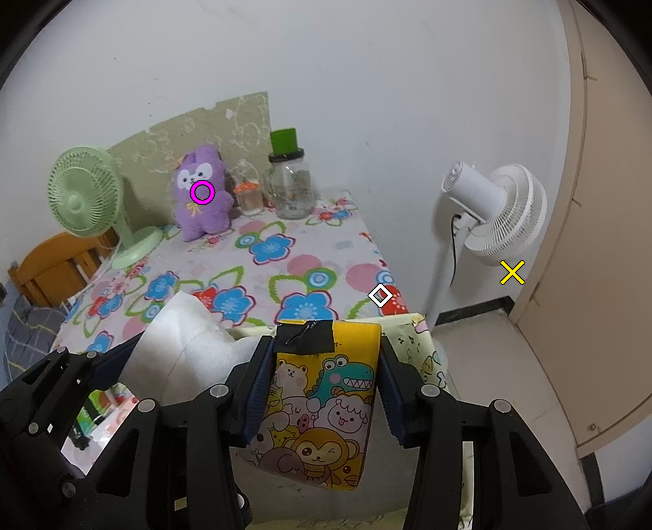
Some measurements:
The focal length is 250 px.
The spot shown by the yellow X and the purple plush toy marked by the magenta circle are 125.9 cm apart.
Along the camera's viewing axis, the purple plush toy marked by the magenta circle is 47.2 cm out.
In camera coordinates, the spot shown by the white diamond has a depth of 32.9 cm.
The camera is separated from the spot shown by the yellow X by 94.7 cm.
